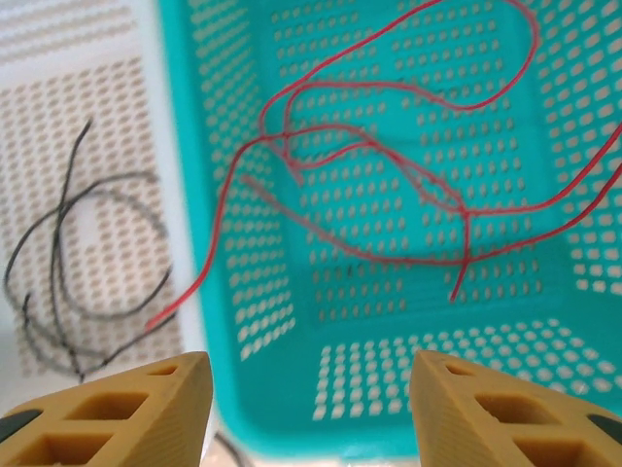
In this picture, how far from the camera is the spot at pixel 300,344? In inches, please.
About 11.1 inches.
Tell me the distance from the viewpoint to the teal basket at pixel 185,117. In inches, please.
About 8.2 inches.
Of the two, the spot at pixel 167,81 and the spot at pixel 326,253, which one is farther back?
The spot at pixel 326,253.
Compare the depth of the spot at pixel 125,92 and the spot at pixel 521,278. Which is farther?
The spot at pixel 125,92.
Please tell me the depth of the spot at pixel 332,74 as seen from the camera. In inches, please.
About 11.9 inches.
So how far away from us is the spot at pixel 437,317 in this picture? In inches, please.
About 11.2 inches.
